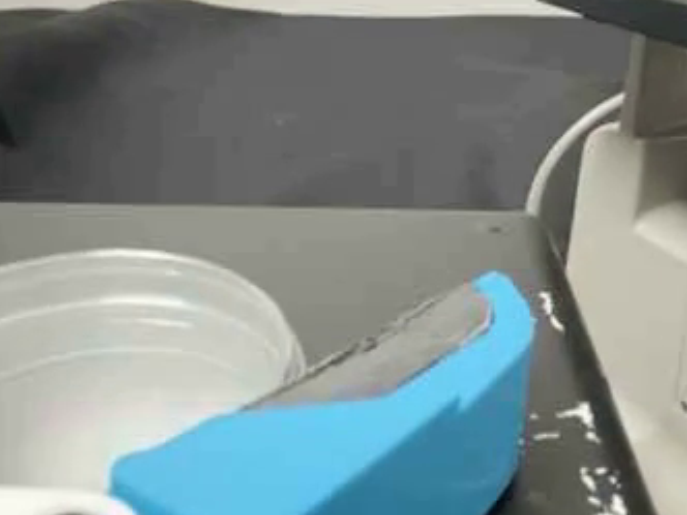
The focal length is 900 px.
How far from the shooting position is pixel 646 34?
0.260 meters

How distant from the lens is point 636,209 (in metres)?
0.345

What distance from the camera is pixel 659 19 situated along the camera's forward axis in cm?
25.3

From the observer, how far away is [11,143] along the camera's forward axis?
30.20 inches

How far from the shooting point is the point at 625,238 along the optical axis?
13.79 inches

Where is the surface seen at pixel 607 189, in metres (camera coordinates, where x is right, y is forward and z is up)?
(0.106, 0.355, 0.027)

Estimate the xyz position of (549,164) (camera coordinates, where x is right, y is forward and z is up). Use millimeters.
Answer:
(104, 449, 47)

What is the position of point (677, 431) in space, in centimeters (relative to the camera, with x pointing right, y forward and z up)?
(12.6, 33.9, -6.5)

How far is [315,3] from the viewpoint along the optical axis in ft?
4.126

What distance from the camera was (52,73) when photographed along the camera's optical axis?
89.6 cm

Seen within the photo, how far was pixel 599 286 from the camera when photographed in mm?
372

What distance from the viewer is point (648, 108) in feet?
1.093
